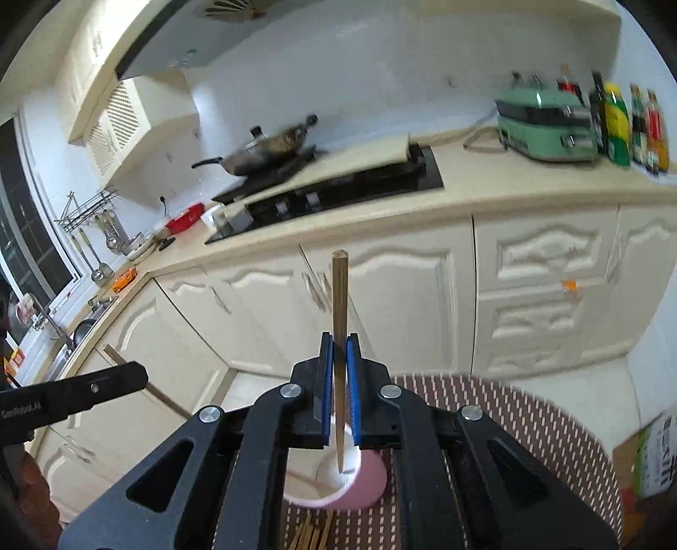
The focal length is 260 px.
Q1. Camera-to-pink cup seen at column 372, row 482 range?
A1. Approx. 171mm.

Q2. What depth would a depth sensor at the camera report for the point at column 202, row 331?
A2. Approx. 1121mm.

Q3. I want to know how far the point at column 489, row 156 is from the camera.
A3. Approx. 592mm.

